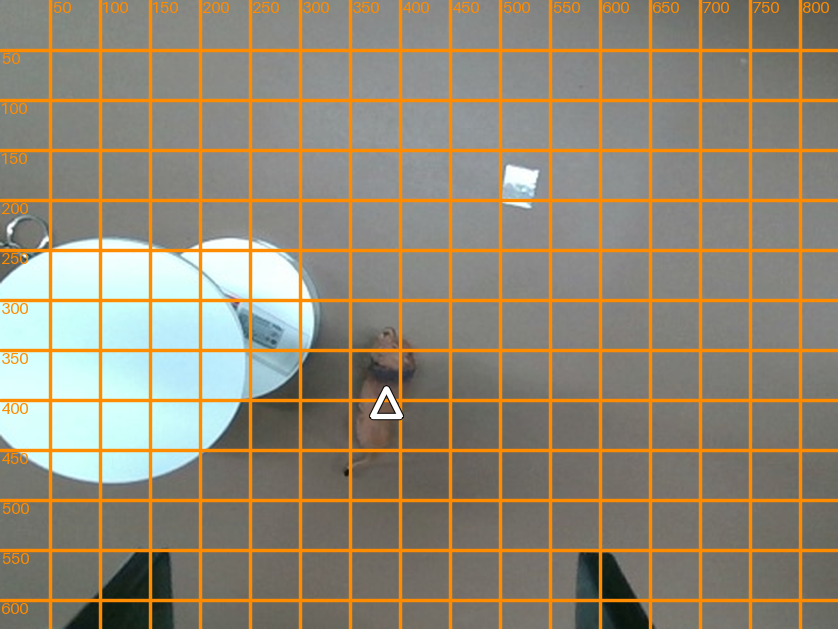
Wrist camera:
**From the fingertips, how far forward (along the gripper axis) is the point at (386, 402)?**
approximately 360 mm

